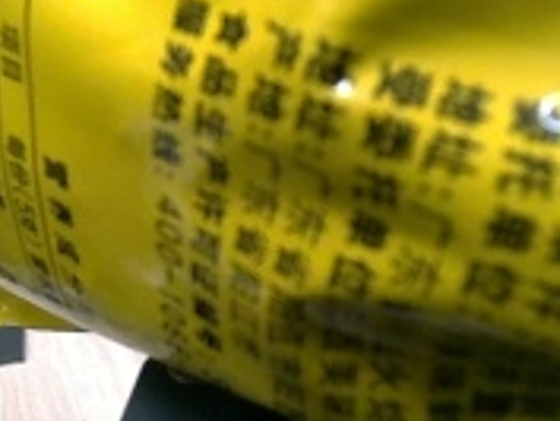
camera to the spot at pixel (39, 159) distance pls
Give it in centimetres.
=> around 6.1 cm
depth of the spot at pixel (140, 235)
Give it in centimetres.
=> around 6.0 cm
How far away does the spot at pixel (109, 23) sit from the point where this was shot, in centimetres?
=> around 5.4 cm
